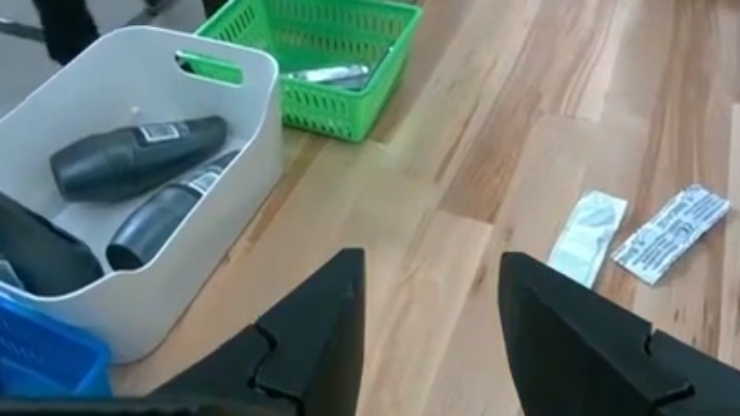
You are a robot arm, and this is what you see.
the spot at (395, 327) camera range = 0.33 metres
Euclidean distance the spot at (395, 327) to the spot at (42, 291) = 0.18 metres
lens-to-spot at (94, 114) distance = 0.40 metres
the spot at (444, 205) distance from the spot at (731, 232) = 0.17 metres
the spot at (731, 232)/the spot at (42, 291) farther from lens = the spot at (731, 232)
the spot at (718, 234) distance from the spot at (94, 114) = 0.41 metres
